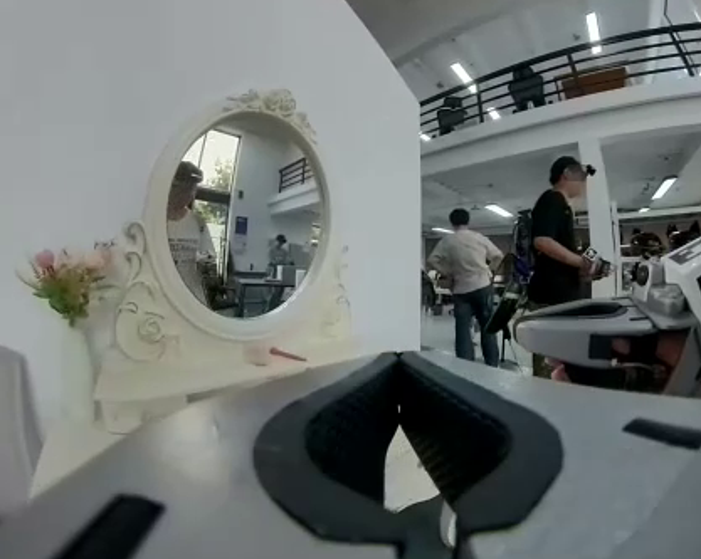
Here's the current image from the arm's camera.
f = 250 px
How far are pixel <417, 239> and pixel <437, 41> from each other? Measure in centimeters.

About 430.6 centimeters

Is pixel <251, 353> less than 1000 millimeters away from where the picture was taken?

Yes

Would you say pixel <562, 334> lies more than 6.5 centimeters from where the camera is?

Yes

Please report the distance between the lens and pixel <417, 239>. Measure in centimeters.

About 122.5 centimeters

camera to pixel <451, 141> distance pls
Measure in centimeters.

About 279.6 centimeters

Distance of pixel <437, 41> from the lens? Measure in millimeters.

About 2945 millimeters

